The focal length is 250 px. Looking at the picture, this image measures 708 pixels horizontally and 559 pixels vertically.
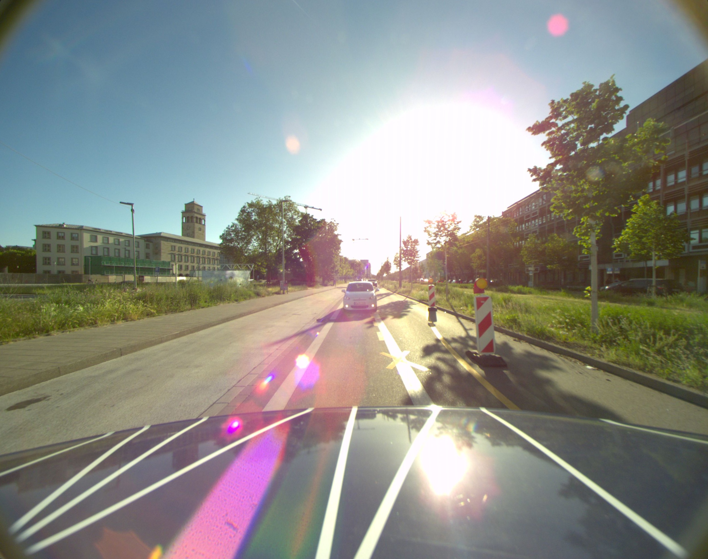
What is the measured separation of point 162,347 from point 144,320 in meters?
3.65

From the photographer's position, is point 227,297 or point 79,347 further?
point 227,297

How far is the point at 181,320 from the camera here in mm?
8857

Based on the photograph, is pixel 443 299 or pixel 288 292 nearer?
pixel 443 299

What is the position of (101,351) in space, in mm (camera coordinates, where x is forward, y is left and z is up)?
(5213, 5327, -1448)

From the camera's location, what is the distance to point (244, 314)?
34.6 feet

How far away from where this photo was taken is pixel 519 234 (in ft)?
181

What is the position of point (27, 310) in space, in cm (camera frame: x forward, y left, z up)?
(638, 841, -73)

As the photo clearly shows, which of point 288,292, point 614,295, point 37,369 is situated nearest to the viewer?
point 37,369

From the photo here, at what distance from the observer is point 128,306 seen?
8460mm

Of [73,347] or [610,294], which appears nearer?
[73,347]

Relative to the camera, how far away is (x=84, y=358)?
4.75 m

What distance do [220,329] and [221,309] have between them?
4448 mm

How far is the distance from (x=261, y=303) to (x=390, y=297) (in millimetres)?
10724

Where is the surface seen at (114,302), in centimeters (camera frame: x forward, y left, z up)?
(839, 815, -67)

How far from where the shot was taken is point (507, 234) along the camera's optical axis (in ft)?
178

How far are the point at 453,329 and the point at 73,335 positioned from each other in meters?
10.5

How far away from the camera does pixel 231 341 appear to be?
684 cm

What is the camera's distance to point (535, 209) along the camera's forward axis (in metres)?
53.2

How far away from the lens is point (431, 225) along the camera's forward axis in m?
15.1

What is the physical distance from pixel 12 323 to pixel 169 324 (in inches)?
119

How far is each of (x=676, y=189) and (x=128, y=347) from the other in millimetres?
52675

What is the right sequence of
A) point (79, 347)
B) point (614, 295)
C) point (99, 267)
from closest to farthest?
point (79, 347)
point (614, 295)
point (99, 267)
